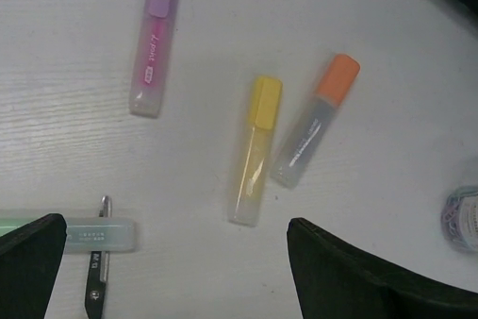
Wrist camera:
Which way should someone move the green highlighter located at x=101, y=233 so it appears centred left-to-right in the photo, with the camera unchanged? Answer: right
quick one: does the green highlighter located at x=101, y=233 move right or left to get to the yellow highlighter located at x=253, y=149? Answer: right
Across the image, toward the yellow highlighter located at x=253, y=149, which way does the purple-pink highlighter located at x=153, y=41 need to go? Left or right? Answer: right
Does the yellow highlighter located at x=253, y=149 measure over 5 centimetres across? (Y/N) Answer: N
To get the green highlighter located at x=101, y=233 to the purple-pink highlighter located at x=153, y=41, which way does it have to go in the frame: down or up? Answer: up
